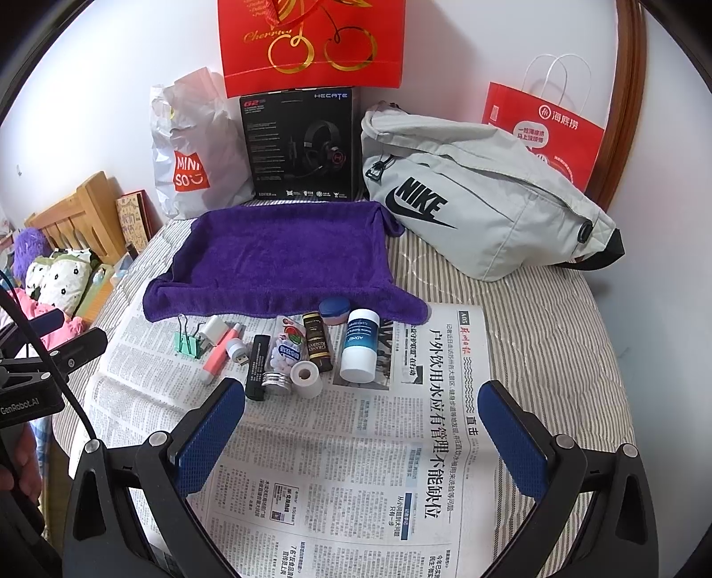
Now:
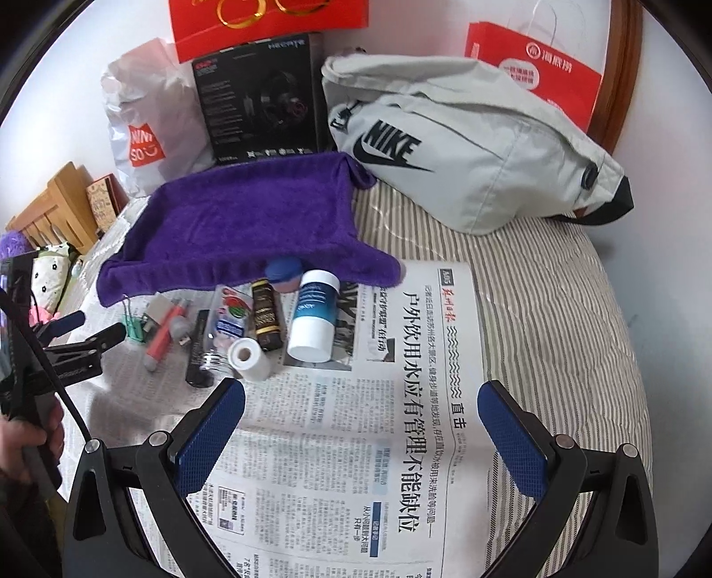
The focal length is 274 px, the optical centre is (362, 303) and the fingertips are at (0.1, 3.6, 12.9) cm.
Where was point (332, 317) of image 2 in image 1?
[375, 348]
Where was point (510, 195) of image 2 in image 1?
[518, 250]
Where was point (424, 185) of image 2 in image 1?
[447, 238]
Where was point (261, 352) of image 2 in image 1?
[318, 373]
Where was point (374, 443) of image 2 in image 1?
[409, 445]
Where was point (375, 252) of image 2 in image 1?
[407, 296]
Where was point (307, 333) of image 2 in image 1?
[356, 359]
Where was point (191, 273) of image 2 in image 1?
[246, 301]
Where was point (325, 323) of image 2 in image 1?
[371, 352]
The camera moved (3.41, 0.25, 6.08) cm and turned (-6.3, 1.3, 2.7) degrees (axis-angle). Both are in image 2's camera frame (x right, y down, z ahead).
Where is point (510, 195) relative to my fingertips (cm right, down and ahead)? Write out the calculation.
In image 1: (518, 250)
Lens distortion: too large to triangulate
Depth ~ 24.2 cm
Right of the camera ~ 15.6 cm
Down from the camera ~ -11.3 cm
From the fingertips = (right, down, depth) - fingertips = (15.6, -11.3, 24.2) - (0.1, 3.6, 12.9) = (15.5, -14.9, 11.3) cm
Between the fingers? no
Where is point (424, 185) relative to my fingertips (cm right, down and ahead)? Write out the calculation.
In image 1: (447, 238)
Lens distortion: too large to triangulate
Depth ~ 29.9 cm
Right of the camera ~ 7.4 cm
Down from the camera ~ -14.0 cm
From the fingertips = (right, down, depth) - fingertips = (7.4, -14.0, 29.9) - (0.1, 3.6, 12.9) = (7.3, -17.6, 17.0) cm
Between the fingers? no
